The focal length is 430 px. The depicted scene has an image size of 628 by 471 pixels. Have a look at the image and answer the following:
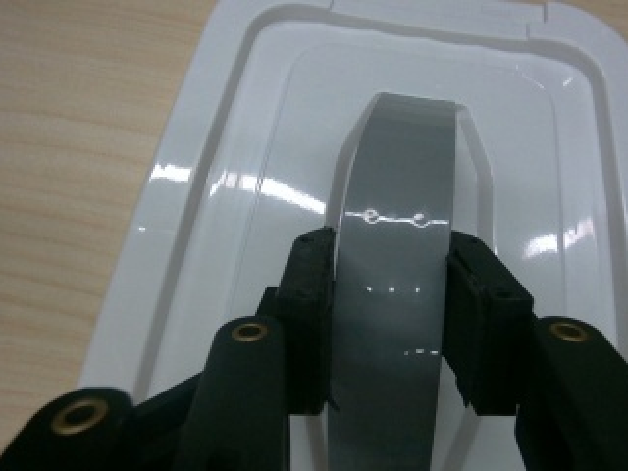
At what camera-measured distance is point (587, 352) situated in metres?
0.062

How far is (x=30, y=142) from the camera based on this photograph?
0.162m

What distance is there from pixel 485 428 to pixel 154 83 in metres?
0.164

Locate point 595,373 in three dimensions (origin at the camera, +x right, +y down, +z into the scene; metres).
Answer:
(0.040, 0.020, 0.058)

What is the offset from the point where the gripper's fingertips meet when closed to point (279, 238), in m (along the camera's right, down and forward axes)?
(-0.029, -0.005, 0.031)

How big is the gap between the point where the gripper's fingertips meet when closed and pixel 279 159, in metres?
0.061

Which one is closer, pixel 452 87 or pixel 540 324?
pixel 540 324

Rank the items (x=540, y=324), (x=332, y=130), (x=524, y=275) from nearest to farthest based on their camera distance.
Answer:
(x=540, y=324), (x=524, y=275), (x=332, y=130)

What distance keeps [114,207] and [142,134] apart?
0.097 ft

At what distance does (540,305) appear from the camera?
0.132m

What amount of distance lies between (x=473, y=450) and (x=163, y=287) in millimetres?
103

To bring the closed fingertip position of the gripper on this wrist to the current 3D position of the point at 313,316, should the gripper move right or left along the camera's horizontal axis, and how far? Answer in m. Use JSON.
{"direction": "left", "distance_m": 0.018}

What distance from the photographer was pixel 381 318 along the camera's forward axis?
86mm

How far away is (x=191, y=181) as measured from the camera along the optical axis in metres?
0.150

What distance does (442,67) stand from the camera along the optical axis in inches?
6.51

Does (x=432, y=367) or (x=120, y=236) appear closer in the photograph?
(x=432, y=367)

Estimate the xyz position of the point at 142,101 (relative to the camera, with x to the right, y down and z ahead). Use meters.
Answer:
(-0.065, -0.051, 0.167)

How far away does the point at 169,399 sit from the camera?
6.7cm

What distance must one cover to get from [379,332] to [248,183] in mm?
83

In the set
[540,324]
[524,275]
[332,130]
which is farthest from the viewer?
[332,130]

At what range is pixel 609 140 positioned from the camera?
14.9cm

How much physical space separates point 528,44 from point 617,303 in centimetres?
10.6

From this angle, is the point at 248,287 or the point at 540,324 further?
the point at 248,287

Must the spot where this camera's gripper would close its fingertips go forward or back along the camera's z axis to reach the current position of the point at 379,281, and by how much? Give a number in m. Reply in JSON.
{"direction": "back", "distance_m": 0.024}

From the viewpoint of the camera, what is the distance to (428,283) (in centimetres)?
8.5

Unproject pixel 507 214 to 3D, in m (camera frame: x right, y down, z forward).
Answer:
(0.068, -0.007, 0.144)

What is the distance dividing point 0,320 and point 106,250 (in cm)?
3.6
